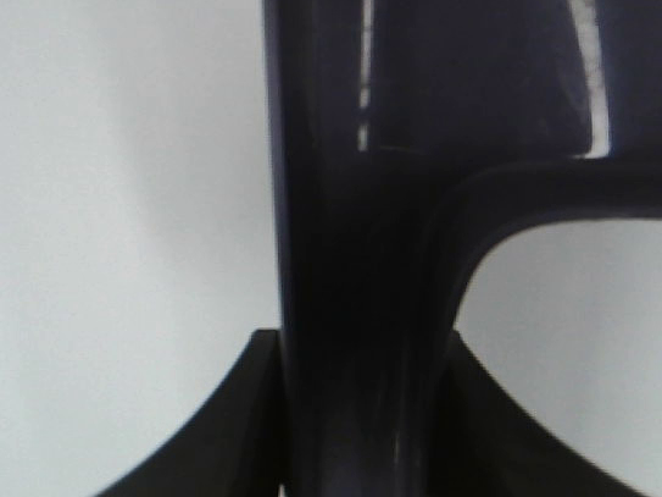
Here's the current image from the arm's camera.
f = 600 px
Operator: please estimate depth for the point at (566, 479)
Report lengths in centimeters.
Robot: 7.1 cm
Operator: i need the depth for the point at (612, 141)
Report lengths in centimeters.
Robot: 10.1 cm
Operator: For my depth test, please say which of the point at (199, 64) and the point at (243, 313) is the farther object.
Robot: the point at (243, 313)
Operator: Please report the distance between the lens and the point at (391, 116). Report lengths in centimeters.
Robot: 9.9 cm
